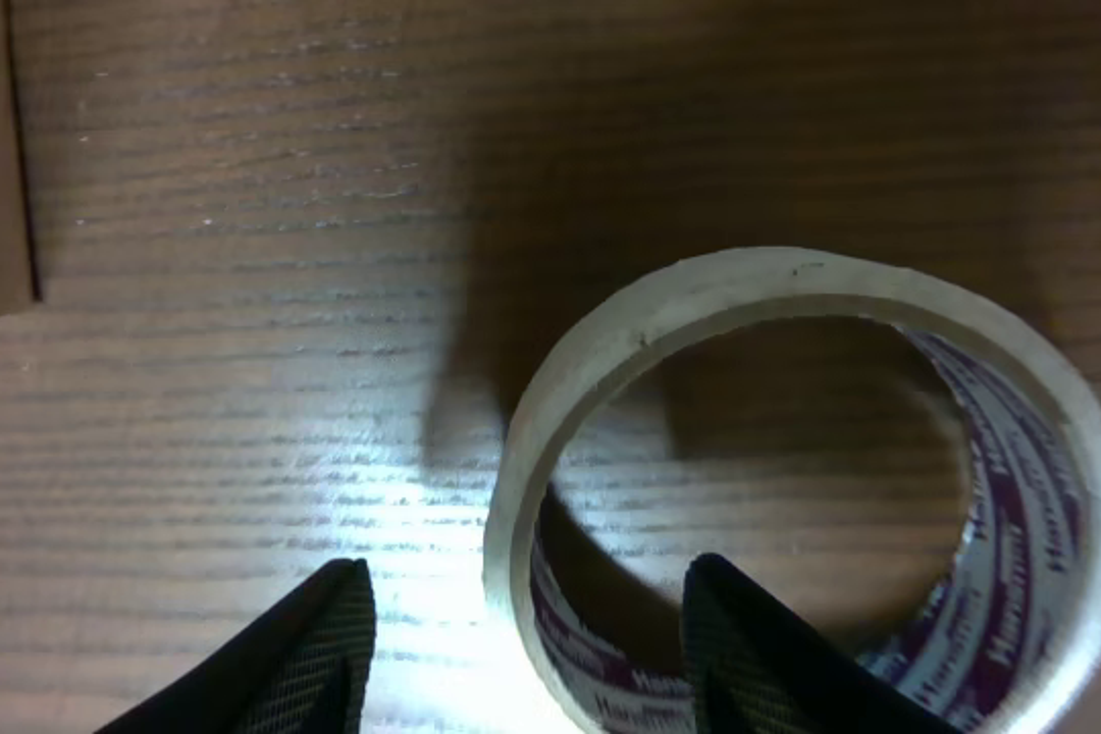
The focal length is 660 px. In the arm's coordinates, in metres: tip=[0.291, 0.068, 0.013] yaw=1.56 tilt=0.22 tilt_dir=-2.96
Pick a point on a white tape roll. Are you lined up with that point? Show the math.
White tape roll: pixel (991, 659)
Going straight down, the gripper lands at: (524, 607)
Gap right in the picture ~ 0.073 m
Gap up in the picture ~ -0.013 m
Picture right, in the arm's axes = (cos(yaw), sin(yaw)) = (cos(1.56), sin(1.56)) = (0.011, 1.000)
Picture up, in the arm's axes = (-sin(yaw), cos(yaw)) = (-1.000, 0.011)
Move = gap right * picture right + gap up * picture up = 0.073 * (0.011, 1.000) + (-0.013) * (-1.000, 0.011) = (0.014, 0.073) m
Goal = tip + move = (0.291, 0.068) + (0.014, 0.073) = (0.305, 0.141) m
Distance to move = sqrt(0.014**2 + 0.073**2) = 0.074 m
Lined up (within 0.02 m)? 0.074 >= 0.02, so no
